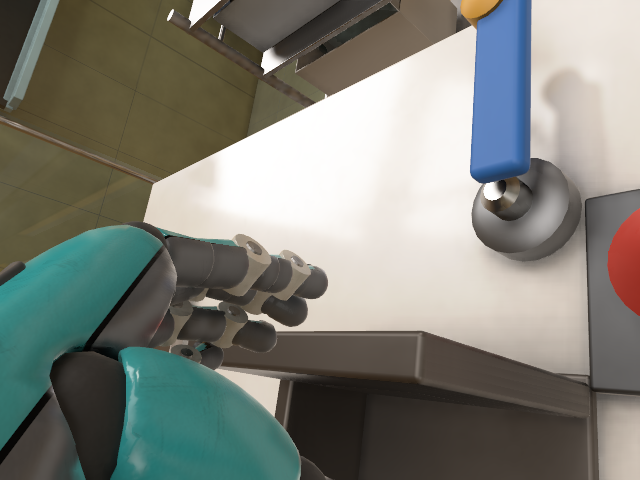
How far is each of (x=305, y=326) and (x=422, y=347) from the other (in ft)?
1.04

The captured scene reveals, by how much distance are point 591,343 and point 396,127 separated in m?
0.27

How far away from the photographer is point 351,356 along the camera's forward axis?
20.8 centimetres

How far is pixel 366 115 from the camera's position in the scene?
528mm

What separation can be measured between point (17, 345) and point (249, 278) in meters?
0.06

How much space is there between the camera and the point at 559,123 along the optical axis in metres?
0.36

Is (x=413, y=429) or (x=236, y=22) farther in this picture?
(x=236, y=22)

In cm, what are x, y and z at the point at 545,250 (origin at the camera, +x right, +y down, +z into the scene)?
(14.9, 0.7, 32.9)

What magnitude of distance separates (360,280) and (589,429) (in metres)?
0.22

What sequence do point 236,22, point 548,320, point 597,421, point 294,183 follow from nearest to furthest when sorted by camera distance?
point 597,421 < point 548,320 < point 294,183 < point 236,22

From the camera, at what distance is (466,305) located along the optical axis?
37.0 cm

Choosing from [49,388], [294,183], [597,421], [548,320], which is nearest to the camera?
[49,388]

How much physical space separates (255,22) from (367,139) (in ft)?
2.03

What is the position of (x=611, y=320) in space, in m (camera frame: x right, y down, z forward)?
(0.167, 0.046, 0.285)

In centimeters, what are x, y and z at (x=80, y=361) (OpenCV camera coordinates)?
(-2.7, 1.4, 5.6)

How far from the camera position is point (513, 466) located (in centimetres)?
30.3

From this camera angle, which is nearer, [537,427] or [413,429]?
[537,427]

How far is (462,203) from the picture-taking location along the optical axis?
402 millimetres

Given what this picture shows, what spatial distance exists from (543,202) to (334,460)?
235 millimetres

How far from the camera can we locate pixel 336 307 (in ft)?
1.55

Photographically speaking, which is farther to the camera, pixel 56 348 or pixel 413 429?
pixel 413 429

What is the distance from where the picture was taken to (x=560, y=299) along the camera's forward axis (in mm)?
322

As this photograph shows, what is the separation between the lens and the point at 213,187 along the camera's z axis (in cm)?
74.5
